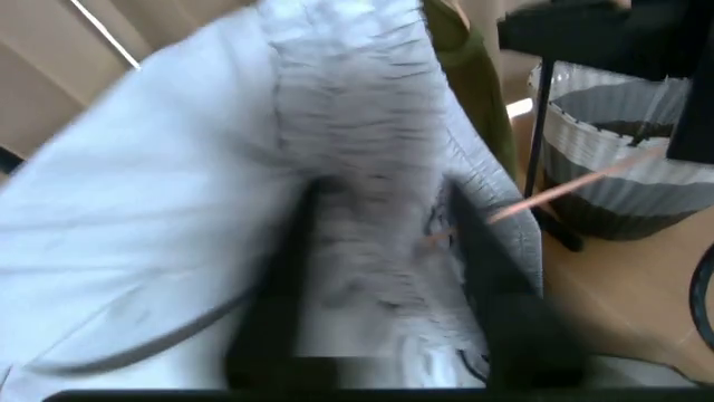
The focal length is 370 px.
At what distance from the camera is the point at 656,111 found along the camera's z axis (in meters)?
0.90

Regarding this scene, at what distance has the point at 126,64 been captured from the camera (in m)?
0.51

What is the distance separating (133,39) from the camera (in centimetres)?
49.0

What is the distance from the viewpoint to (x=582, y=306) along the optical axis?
95.4cm

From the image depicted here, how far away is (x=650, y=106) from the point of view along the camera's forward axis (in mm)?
906

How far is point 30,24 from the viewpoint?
423mm

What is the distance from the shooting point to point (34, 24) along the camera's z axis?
424 mm

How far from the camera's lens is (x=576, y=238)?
104.5 cm

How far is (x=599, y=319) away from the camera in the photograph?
90.7cm
